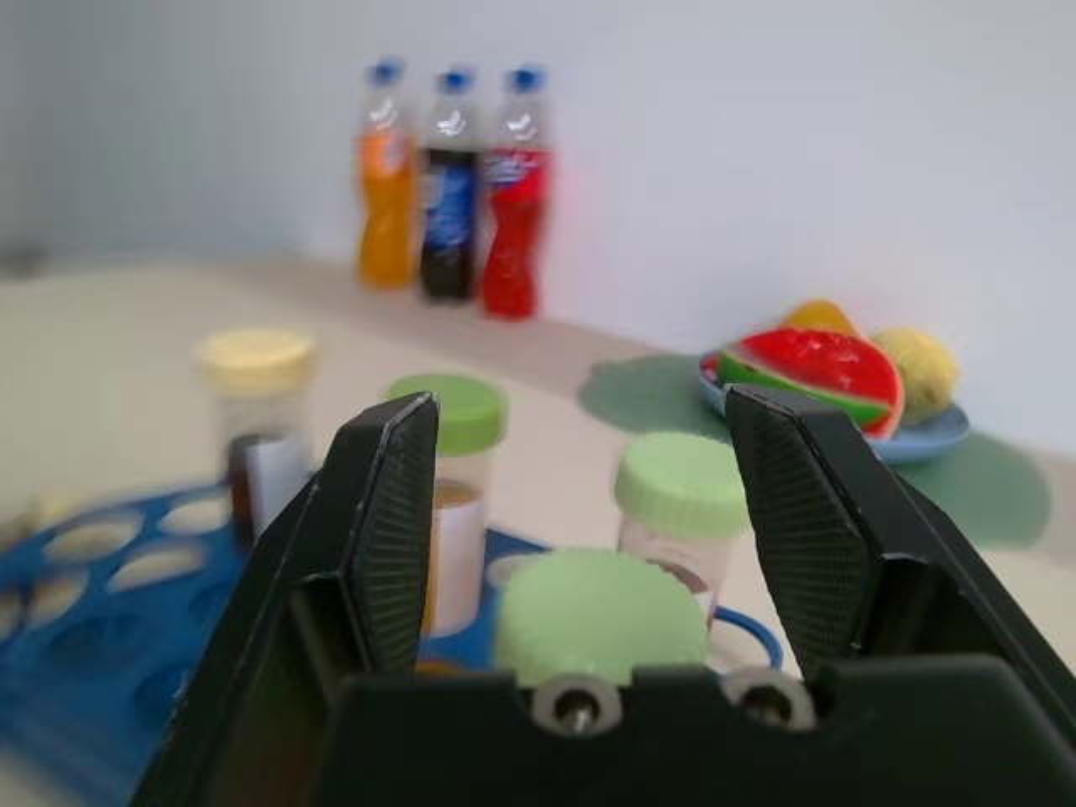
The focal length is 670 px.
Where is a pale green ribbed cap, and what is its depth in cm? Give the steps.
Position in the image: (596, 612)
Edges: (497, 619), (702, 615)
Size in the image = sqrt((702 - 497)^2 + (619 - 615)^2) = 205 px
Actual size ≈ 3.1 cm
Depth = focal length * actual size / size in the image = 670 * 3.1 / 205 = 10.1 cm
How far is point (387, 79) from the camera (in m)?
0.745
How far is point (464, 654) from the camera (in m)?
0.198
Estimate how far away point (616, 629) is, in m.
0.097
